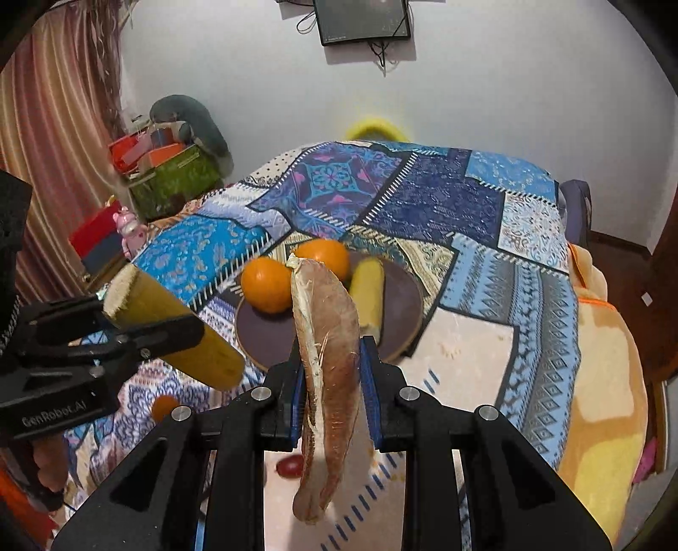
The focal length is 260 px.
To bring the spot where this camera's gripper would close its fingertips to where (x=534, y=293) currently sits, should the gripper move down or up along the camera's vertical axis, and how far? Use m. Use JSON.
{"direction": "up", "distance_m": 0.021}

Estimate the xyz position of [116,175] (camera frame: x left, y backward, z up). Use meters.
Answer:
(1.322, -1.109, 0.648)

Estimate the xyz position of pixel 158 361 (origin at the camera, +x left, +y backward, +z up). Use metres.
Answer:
(0.198, -0.244, -0.093)

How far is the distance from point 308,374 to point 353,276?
19.5cm

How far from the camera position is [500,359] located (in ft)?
0.65

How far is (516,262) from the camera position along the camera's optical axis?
0.30 meters

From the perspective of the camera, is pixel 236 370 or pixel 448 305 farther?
pixel 448 305

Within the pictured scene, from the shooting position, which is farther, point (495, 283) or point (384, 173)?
point (384, 173)

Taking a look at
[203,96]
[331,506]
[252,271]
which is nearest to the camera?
[331,506]

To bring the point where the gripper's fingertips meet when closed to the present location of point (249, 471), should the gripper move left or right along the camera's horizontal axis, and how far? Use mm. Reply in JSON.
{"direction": "left", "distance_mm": 20}

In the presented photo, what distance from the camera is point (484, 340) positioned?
21.7 centimetres

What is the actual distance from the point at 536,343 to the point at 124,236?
3.648ft

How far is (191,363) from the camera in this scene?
0.14m

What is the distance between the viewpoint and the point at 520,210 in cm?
34.1

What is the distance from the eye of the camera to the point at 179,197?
1012mm

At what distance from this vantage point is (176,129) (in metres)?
1.13

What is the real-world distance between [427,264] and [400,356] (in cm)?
14.5

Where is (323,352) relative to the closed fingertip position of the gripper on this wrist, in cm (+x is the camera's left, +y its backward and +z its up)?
(0.4, 3.5, 1.0)

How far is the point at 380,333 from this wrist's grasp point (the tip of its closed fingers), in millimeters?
118

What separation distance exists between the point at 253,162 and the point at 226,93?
0.48 meters

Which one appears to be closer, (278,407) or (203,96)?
(278,407)

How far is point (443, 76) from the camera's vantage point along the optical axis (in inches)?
32.04

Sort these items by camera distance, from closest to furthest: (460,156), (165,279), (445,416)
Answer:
1. (445,416)
2. (165,279)
3. (460,156)

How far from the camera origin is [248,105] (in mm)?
1156

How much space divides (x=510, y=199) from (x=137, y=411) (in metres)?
0.61

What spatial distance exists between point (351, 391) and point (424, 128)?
1.28 m

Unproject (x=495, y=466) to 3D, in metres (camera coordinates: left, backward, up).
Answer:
(-0.041, -0.043, -0.046)
